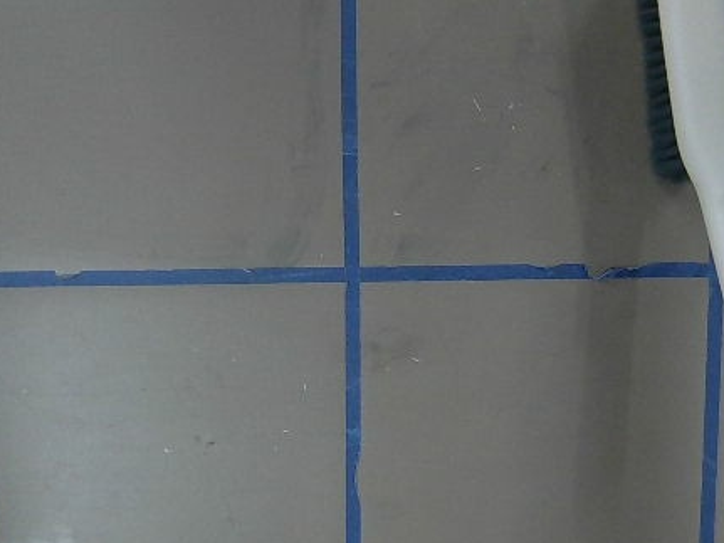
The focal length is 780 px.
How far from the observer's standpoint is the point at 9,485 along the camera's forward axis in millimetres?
497

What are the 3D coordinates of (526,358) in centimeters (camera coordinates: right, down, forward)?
(10.8, 5.7, 51.1)

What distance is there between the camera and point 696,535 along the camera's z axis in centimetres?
52.0

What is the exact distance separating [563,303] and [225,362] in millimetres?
223

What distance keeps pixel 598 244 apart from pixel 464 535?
8.30 inches

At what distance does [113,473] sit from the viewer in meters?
0.500

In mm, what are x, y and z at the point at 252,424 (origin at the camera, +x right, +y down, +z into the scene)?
(-71, 100, 503)

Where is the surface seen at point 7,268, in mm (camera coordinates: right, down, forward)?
(-226, -2, 493)

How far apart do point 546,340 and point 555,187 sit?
9.9 centimetres

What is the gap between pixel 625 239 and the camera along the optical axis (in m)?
0.512

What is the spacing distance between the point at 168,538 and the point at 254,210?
0.733 feet

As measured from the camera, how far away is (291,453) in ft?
1.657

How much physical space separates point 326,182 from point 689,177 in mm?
218

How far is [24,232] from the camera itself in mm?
493

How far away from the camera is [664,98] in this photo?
505mm

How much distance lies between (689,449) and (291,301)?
0.282 metres

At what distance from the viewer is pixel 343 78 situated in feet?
1.640

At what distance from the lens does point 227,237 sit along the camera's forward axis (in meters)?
0.499
